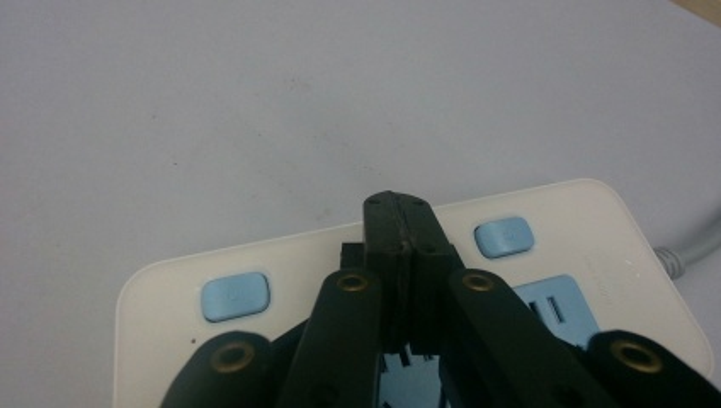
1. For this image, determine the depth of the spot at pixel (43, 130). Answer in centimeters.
15.5 centimetres.
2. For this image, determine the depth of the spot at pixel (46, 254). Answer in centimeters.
13.3 centimetres.
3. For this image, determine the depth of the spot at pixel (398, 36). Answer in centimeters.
19.8 centimetres.
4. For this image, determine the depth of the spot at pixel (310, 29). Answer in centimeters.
19.4 centimetres.
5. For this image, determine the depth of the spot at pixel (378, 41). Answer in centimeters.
19.5 centimetres.
